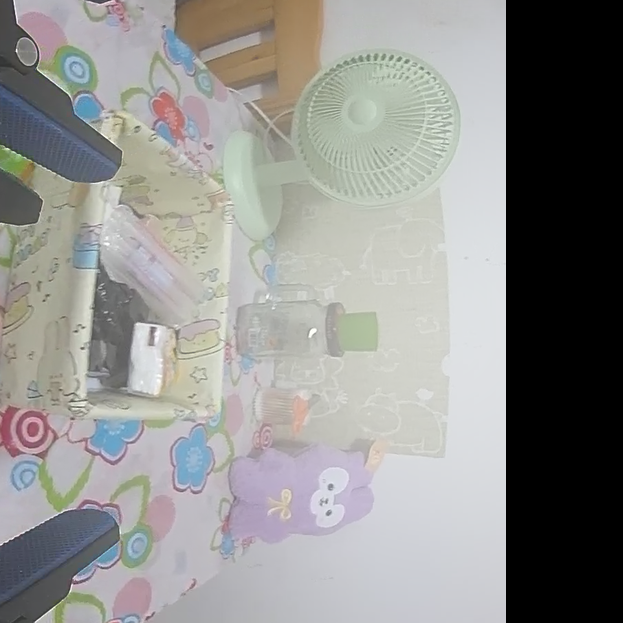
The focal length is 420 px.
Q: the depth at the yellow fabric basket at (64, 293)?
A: 228 mm
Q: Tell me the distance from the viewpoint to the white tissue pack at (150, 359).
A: 283 mm
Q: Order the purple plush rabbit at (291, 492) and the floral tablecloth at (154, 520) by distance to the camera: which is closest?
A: the floral tablecloth
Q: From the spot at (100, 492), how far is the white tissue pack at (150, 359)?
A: 150 mm
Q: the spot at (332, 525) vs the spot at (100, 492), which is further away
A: the spot at (332, 525)
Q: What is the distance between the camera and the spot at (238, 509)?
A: 527 mm
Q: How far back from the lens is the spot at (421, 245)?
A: 621 mm
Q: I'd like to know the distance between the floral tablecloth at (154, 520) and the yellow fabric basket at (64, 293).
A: 280 mm
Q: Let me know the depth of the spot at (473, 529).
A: 522 mm
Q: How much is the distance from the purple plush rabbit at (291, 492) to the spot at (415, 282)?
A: 359 mm
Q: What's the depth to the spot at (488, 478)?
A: 527 mm
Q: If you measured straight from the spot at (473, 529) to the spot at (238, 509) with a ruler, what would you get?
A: 365 mm
